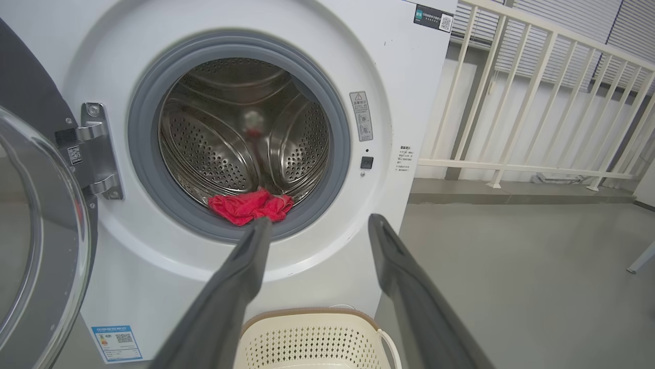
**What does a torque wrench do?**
It tightens a bolt or nut to a set torque.

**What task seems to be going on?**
moving laundry at a washing machine

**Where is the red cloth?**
in the washing machine drum

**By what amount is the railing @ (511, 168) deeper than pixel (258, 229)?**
162.9 centimetres

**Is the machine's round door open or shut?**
The round door is open.

